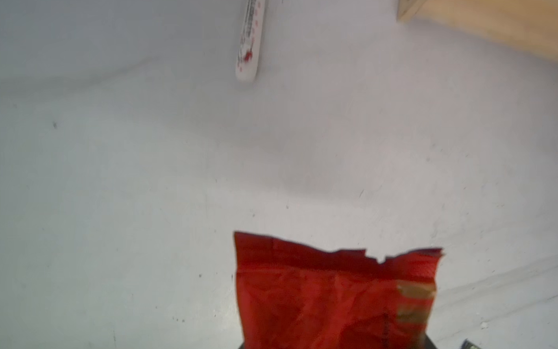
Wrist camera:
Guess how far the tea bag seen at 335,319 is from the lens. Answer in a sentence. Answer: The camera is separated from the tea bag seen at 335,319 by 6.3 cm.
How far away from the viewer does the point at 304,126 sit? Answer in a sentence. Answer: Seen from the camera, the point at 304,126 lies at a depth of 22.3 cm.
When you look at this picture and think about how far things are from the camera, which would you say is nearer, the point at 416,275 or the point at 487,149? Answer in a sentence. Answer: Weighing the point at 416,275 against the point at 487,149 for camera distance, the nearer is the point at 416,275.
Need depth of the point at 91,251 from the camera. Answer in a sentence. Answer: From where the picture was taken, the point at 91,251 is about 22.4 cm away.
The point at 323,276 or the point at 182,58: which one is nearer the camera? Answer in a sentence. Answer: In this photo, of the point at 323,276 and the point at 182,58, the one closer to the camera is the point at 323,276.
